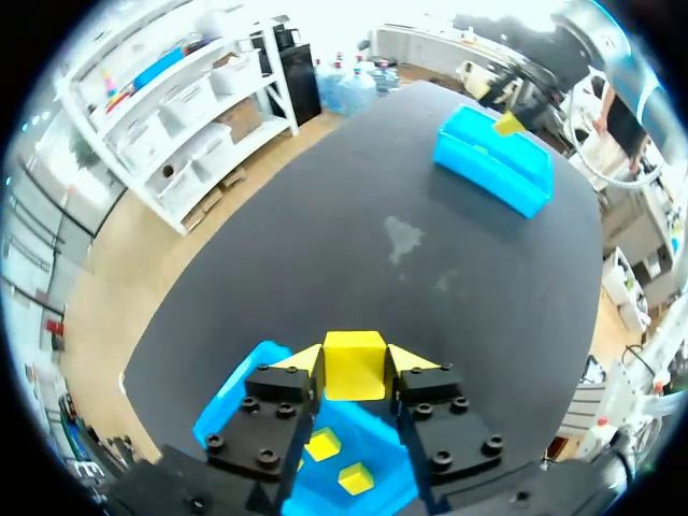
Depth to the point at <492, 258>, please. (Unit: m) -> 0.300m
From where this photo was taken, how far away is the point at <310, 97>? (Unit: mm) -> 1386mm
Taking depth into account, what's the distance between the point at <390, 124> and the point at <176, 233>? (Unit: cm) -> 152.8cm
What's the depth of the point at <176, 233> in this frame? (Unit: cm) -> 120.8cm
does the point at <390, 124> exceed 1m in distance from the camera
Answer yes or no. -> no
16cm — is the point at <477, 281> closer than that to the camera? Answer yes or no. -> no
